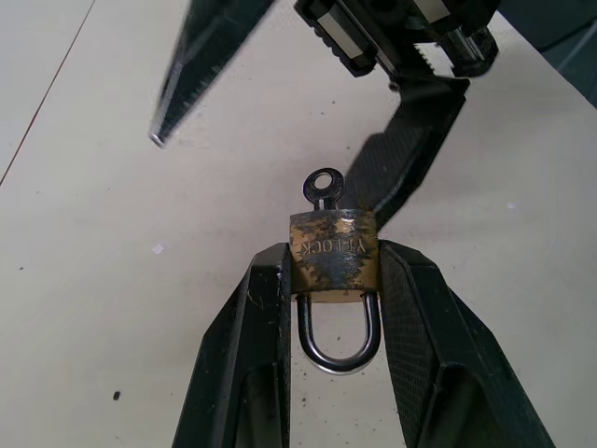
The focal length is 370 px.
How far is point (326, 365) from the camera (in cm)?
8.5
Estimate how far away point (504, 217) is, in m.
0.19
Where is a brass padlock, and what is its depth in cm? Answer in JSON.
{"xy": [334, 251], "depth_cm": 9.2}
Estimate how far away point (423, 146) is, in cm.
11.4
